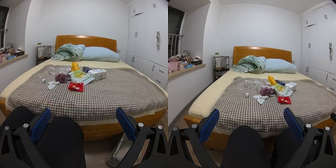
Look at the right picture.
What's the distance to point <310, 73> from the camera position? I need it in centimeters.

Roughly 176.3 centimeters.

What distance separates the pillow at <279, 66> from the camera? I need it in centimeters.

It's roughly 154.6 centimeters from the lens.

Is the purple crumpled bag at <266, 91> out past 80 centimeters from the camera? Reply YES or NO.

NO

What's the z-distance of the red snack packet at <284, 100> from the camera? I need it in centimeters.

I'd say 49.8 centimeters.

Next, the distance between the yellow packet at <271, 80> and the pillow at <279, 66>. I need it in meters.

I get 0.973 meters.

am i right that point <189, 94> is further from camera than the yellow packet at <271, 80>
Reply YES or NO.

YES

